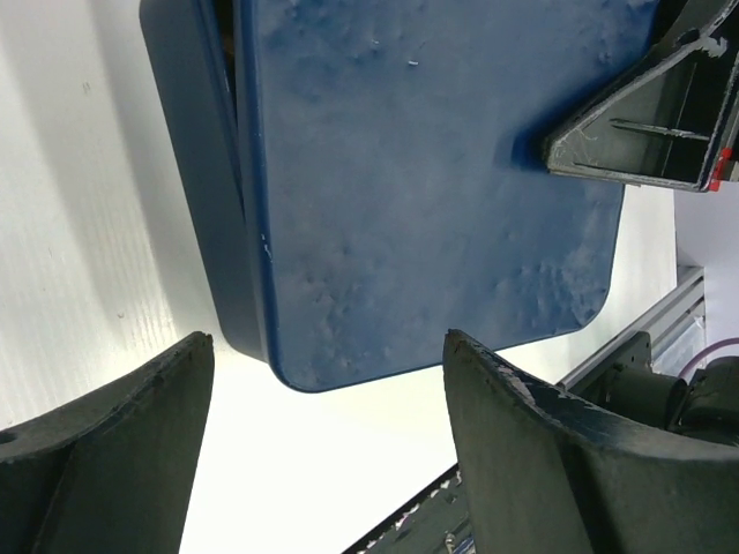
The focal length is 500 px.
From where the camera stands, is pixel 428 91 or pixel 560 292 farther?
pixel 560 292

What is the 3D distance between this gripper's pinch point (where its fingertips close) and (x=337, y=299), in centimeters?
5.4

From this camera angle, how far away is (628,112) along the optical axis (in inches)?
9.05

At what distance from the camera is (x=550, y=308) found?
0.844 ft

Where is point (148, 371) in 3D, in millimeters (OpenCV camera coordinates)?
(-49, 21, 107)

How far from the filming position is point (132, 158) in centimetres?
21.1

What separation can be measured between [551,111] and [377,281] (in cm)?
10.8

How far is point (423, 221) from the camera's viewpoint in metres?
0.210

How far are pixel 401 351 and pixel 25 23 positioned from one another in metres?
0.201

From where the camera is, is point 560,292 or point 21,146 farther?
point 560,292

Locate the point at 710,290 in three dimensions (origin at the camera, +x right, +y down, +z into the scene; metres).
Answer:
(0.472, 0.018, 0.723)

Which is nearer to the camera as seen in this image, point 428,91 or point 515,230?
point 428,91

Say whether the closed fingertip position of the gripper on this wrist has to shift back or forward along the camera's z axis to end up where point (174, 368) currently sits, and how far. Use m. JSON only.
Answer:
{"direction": "back", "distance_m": 0.040}

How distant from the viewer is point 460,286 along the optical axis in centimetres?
22.8

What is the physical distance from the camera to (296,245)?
18.7 cm

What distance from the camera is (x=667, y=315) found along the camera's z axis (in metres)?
0.636

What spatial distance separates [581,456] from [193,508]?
8.83 inches

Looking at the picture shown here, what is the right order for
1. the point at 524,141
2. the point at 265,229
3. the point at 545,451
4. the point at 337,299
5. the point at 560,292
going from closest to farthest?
the point at 545,451 → the point at 265,229 → the point at 337,299 → the point at 524,141 → the point at 560,292

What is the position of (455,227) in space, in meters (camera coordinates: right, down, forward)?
(0.036, -0.021, 0.218)

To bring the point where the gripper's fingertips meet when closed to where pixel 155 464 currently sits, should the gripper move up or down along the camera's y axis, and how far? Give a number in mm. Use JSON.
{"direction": "down", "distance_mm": 18}

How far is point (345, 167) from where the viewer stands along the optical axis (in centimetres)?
18.8

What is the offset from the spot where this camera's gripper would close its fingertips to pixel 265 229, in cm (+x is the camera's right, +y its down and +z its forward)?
(-2.6, -3.7, 3.2)

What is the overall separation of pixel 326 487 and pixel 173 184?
19.3 centimetres

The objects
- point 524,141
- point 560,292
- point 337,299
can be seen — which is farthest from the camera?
point 560,292

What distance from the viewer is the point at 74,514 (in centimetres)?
6.5

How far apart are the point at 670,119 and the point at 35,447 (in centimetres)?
27.4

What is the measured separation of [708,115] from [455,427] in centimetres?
19.9
